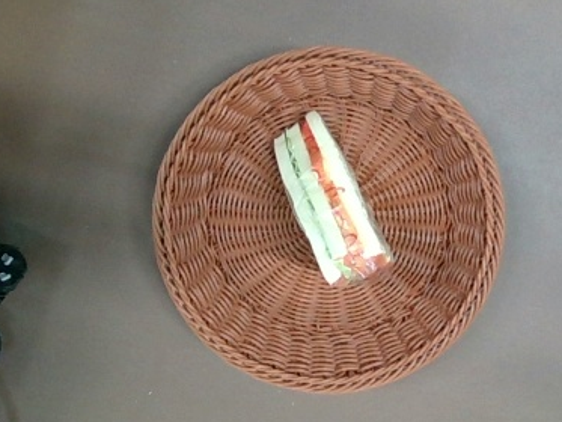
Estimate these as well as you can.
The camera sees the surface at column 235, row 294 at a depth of 54.4 cm.
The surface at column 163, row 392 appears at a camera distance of 57.9 cm.
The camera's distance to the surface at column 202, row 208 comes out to 53.1 cm.
